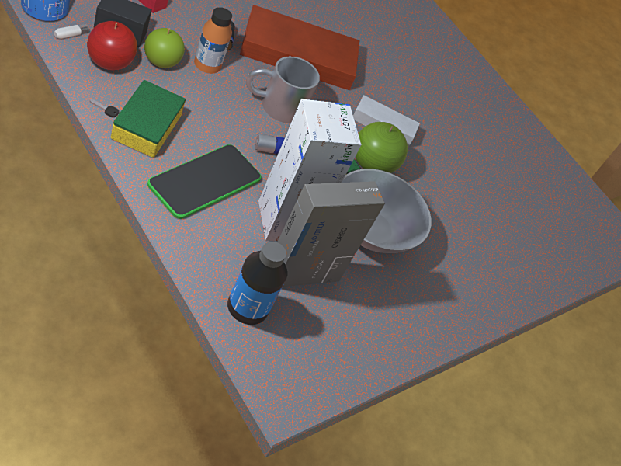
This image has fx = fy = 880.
Prompt: Give me the range from the camera to the sponge at <147, 118>.
Response: 125 centimetres.

Prompt: Give me the range from the camera to the mug at <283, 93>.
Response: 135 centimetres.

Prompt: Give me the range from the camera to the box at <327, 230>.
Response: 111 centimetres.

Prompt: Give me the range from the camera to the bottle at <214, 41>.
Response: 135 centimetres.

Prompt: Give me the range from the camera to the surface at <421, 31>.
Response: 166 centimetres.

